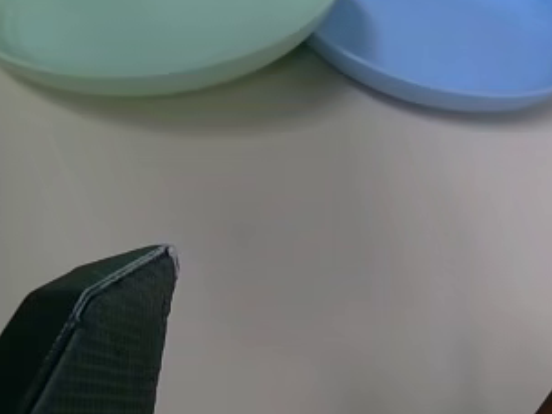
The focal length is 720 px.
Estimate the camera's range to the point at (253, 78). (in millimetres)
Approximately 370 mm.

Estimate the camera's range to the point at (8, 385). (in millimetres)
Approximately 67 mm.

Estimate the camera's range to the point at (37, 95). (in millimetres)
Approximately 342 mm.

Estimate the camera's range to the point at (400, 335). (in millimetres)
Approximately 266 mm.

